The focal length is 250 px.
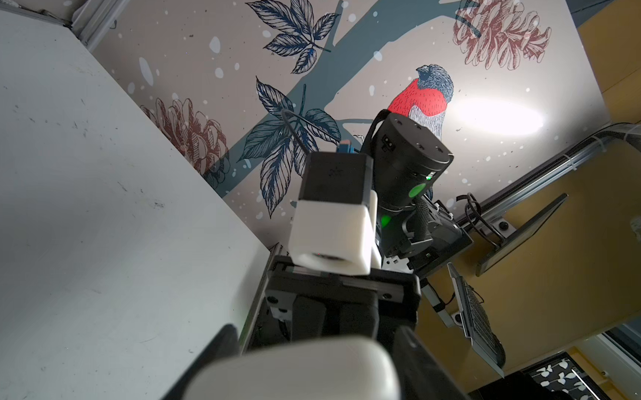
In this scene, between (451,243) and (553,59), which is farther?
(553,59)

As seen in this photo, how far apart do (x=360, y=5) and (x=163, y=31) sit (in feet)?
1.633

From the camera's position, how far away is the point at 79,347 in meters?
0.289

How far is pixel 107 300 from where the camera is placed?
336mm

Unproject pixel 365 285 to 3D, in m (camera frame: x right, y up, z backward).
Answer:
(0.028, -0.050, -0.157)

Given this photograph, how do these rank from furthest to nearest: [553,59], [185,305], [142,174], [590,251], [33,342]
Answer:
1. [590,251]
2. [553,59]
3. [142,174]
4. [185,305]
5. [33,342]

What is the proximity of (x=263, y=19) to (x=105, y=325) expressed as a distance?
2.141ft

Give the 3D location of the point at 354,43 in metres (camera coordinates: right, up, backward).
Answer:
(0.084, 0.367, -0.617)

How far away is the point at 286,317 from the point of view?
0.535ft

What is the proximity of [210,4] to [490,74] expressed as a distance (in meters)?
0.714

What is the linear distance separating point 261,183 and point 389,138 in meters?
0.613

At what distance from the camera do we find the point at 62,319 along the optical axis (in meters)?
0.289

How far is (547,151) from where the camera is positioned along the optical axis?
0.684 metres

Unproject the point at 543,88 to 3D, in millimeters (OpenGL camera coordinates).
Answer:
(564, 265, -631)

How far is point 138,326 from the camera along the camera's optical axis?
1.153 feet

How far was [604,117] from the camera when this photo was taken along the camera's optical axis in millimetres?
645

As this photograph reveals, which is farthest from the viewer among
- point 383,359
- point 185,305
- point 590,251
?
point 590,251

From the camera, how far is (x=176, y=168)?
604 mm

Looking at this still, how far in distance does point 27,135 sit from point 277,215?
0.536m

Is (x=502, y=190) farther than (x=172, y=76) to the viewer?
Yes

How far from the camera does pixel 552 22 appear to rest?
582mm

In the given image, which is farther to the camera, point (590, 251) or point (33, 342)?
point (590, 251)

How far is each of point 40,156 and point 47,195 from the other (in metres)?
0.067
